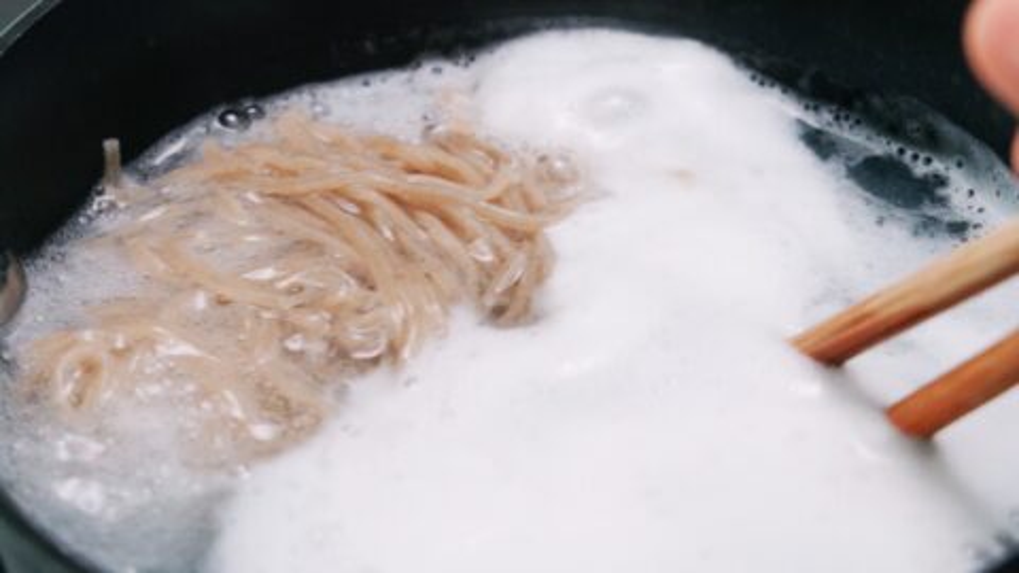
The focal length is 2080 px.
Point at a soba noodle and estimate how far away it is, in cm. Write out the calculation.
Pixel: (300, 274)
Endpoints: (24, 376), (572, 172)
Apparent size = sqrt((572 - 24)^2 + (376 - 172)^2) = 585 px
Real size ≈ 12.5 cm
Depth = focal length * real size / apparent size = 2080 * 12.5 / 585 = 44.4 cm
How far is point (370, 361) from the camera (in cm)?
43.0
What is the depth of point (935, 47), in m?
0.491
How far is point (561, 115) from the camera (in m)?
0.487
